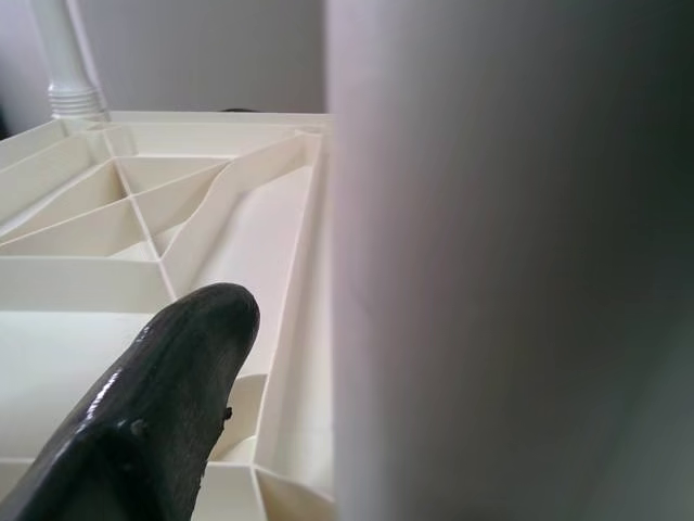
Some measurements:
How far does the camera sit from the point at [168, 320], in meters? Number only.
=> 0.091
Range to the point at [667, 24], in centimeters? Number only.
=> 10.3
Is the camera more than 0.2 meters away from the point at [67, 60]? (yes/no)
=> yes
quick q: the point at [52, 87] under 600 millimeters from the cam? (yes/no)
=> yes
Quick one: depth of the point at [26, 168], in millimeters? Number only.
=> 379
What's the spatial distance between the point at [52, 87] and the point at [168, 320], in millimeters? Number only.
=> 496
